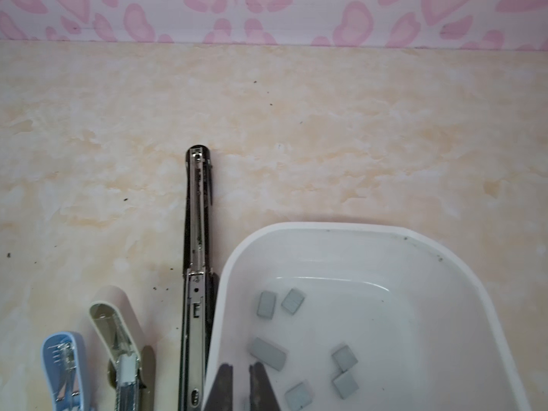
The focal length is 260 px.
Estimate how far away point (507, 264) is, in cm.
22.4
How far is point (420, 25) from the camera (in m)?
0.392
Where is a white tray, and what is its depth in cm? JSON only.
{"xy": [396, 299], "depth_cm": 21.7}
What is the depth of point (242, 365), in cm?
20.3
